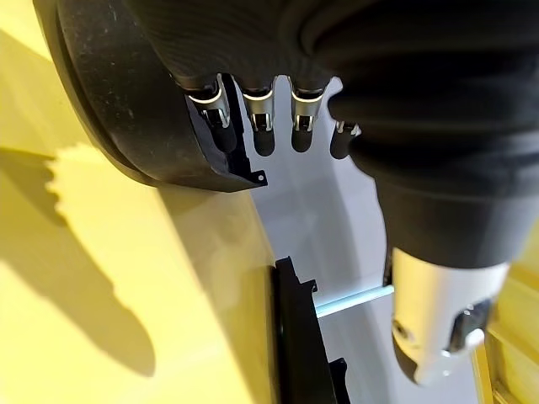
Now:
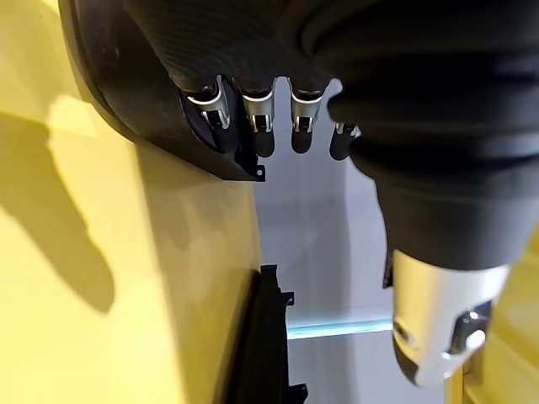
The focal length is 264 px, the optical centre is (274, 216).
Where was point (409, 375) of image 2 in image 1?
on the gripper
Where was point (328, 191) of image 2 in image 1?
[318, 173]
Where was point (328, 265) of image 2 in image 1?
[332, 243]
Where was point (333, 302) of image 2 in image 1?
[345, 276]
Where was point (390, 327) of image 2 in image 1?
hidden
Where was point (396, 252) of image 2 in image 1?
on the gripper
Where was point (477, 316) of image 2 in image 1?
on the gripper
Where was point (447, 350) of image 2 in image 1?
on the gripper
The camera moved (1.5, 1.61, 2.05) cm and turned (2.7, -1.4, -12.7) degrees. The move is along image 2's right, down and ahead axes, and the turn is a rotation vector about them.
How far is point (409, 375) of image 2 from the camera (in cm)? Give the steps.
Same point in image 1: it moves with the camera, so can't triangulate
Depth by eye ≈ 7.6 cm
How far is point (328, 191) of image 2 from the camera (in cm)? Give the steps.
Same point in image 1: (318, 173)
Lens distortion: small
With the camera's turn undone = (318, 173) rotated by (-2.7, 1.4, 12.7) degrees = (331, 197)
Disparity in y = 197 - 191 = 6 px, too small to triangulate
Depth by eye ≈ 85.5 cm
